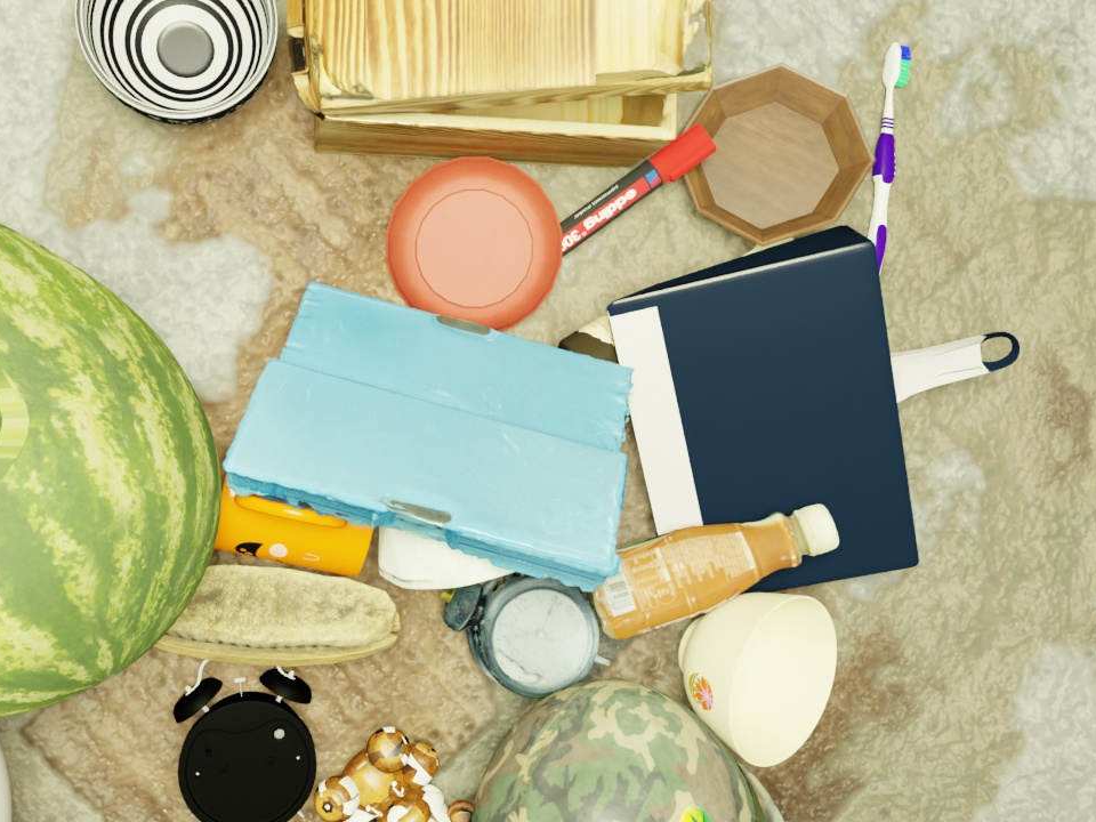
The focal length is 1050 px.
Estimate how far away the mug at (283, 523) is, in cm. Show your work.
Edges: (220, 515), (365, 561)
Real span across the line of sight: about 9.6 cm
Span in pixels = sqrt((365 - 220)^2 + (561 - 515)^2) = 152 px
Distance from the camera = focal length * real span / span in pixels = 1050 * 9.6 / 152 = 66.3 cm
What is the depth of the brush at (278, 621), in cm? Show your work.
Edges: (183, 610), (400, 624)
Real span across the line of sight: about 14.2 cm
Span in pixels = sqrt((400 - 183)^2 + (624 - 610)^2) = 217 px
Distance from the camera = focal length * real span / span in pixels = 1050 * 14.2 / 217 = 68.7 cm
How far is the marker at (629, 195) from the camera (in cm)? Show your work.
Edges: (562, 242), (709, 135)
Real span across the line of sight: about 12.6 cm
Span in pixels = sqrt((709 - 562)^2 + (242 - 135)^2) = 182 px
Distance from the camera = focal length * real span / span in pixels = 1050 * 12.6 / 182 = 72.7 cm
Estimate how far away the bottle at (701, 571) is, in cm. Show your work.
Edges: (592, 604), (836, 523)
Real span across the line of sight: about 17.4 cm
Span in pixels = sqrt((836 - 592)^2 + (604 - 523)^2) = 257 px
Distance from the camera = focal length * real span / span in pixels = 1050 * 17.4 / 257 = 71.1 cm
